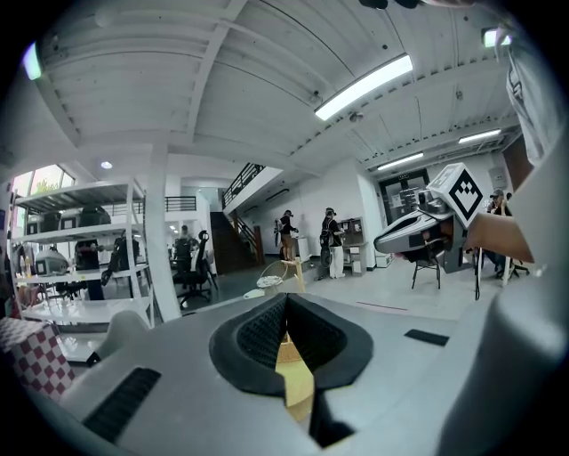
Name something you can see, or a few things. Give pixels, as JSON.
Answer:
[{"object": "yellow table", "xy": [300, 380]}]

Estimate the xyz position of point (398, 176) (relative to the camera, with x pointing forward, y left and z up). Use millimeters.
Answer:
(3700, -3947, 1785)

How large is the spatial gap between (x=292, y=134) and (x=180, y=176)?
22.667 ft

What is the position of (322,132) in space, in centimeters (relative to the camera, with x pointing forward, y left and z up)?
(207.4, -65.8, 172.3)

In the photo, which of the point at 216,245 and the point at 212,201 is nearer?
the point at 216,245

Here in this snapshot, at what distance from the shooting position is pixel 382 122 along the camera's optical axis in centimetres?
174.2

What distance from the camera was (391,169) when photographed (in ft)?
11.171

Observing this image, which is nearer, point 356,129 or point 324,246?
point 356,129

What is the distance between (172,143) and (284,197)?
375.7 centimetres

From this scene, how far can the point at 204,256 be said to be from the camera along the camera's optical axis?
2.338 m

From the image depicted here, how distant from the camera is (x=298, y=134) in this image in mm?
2133

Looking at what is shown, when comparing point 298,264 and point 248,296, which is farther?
point 248,296

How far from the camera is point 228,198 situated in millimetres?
6684

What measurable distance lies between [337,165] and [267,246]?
13.716 feet

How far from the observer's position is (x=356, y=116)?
1.318 m

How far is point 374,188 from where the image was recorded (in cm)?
383.0

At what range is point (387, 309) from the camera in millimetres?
1363

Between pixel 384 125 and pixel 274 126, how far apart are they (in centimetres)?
206.6
